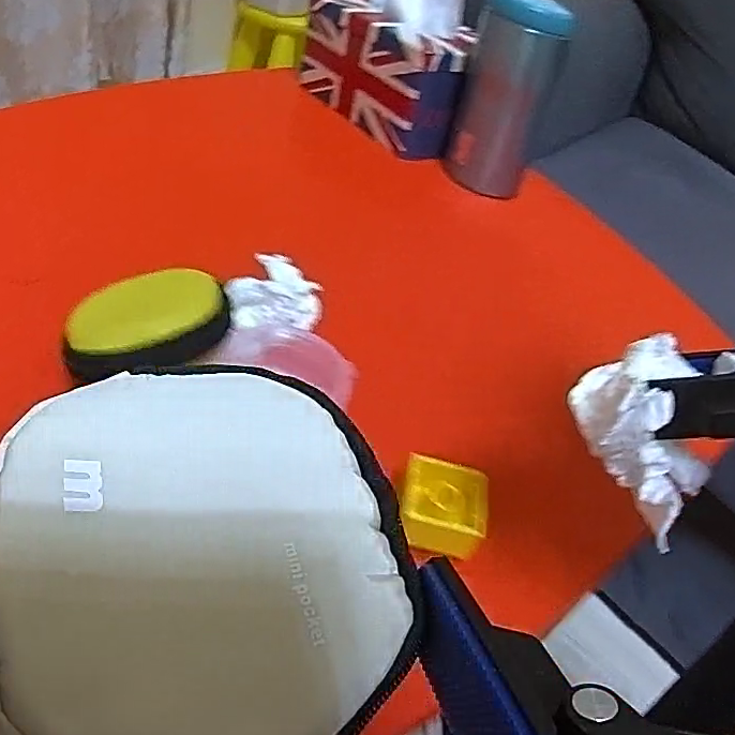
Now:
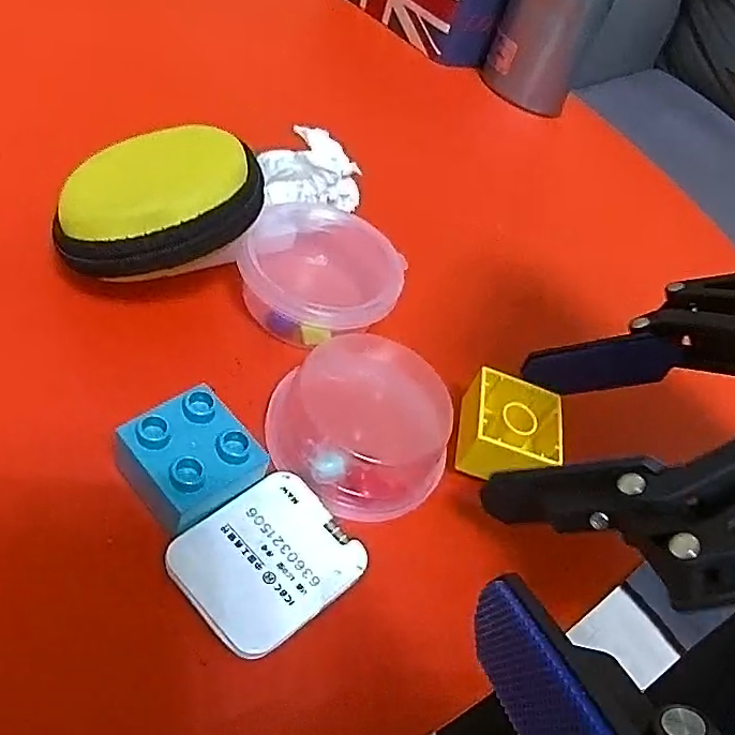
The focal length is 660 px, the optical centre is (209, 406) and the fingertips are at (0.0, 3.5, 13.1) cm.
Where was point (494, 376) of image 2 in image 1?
[424, 462]
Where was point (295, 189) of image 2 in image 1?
[259, 312]
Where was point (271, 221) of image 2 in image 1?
[241, 341]
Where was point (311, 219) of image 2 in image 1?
[274, 337]
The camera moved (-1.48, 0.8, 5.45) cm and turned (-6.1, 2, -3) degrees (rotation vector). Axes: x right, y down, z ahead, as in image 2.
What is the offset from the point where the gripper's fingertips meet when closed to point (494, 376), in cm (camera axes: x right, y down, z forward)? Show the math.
In image 1: (424, 462)
Lens distortion: too large to triangulate
Estimated depth ≈ 20.6 cm
Right of the camera ≈ 9.5 cm
Down from the camera ≈ -1.0 cm
Offset = (right, down, depth) − fingertips = (9.5, -1.0, 20.6) − (0.0, 3.5, 13.1) = (9.5, -4.5, 7.5) cm
Between the fingers? no
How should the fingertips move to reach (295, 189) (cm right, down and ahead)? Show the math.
In image 1: (259, 312)
Lens distortion: too large to triangulate
Estimated depth ≈ 24.9 cm
Right of the camera ≈ 3.4 cm
Down from the camera ≈ -8.6 cm
Offset = (right, down, depth) − fingertips = (3.4, -8.6, 24.9) − (0.0, 3.5, 13.1) = (3.4, -12.1, 11.8) cm
Between the fingers? no
